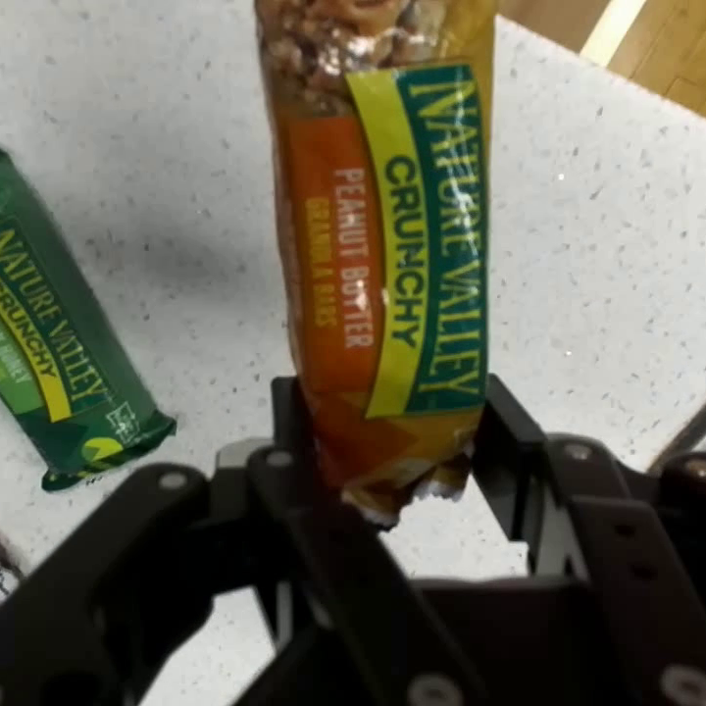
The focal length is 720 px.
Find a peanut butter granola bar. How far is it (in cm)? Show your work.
Location: (382, 256)
Edges: (282, 264), (486, 264)
Size in the image = 486 − 282 = 204 px
Actual size ≈ 3.8 cm
Distance from the camera = focal length × actual size ÷ size in the image = 720 × 3.8 ÷ 204 = 13.4 cm
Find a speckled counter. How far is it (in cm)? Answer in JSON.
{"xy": [152, 109], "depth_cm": 21.9}
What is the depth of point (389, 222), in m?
0.127
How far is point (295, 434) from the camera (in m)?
0.137
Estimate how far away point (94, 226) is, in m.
0.235
